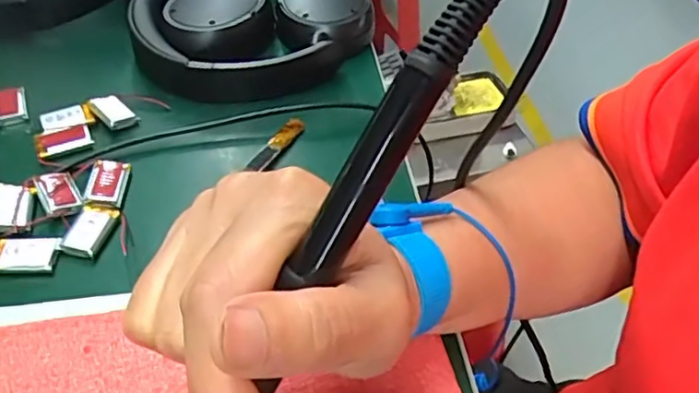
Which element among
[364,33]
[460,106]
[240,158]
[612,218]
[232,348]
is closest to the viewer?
[232,348]

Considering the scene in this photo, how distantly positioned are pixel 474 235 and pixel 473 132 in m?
0.39

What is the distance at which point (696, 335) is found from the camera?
23.4 centimetres

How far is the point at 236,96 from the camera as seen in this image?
402mm

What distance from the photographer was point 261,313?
141mm

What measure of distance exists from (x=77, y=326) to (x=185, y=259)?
12.6 cm

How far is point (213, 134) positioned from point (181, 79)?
0.149 ft

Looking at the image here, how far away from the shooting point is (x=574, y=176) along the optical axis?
0.32 meters

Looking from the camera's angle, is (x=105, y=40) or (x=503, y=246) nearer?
(x=503, y=246)

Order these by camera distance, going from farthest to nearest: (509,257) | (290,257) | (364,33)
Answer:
1. (364,33)
2. (509,257)
3. (290,257)

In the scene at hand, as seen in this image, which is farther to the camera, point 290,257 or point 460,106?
point 460,106

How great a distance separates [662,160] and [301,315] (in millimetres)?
204

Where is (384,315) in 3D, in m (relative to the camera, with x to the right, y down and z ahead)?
(0.009, 0.031, 0.163)

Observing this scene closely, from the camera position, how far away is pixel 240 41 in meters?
0.44

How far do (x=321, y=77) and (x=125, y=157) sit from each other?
0.453 feet

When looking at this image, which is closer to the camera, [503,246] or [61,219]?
[503,246]

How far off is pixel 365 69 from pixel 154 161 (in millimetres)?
166

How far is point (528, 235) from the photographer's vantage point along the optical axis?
283 millimetres

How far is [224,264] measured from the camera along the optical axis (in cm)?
15.8

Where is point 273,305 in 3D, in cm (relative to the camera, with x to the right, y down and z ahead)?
(-1.8, 2.5, 14.4)

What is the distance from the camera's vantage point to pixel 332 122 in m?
0.40

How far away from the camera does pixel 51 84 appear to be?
48.7 centimetres

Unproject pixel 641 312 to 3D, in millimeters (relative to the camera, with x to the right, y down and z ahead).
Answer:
(131, 52, 286)
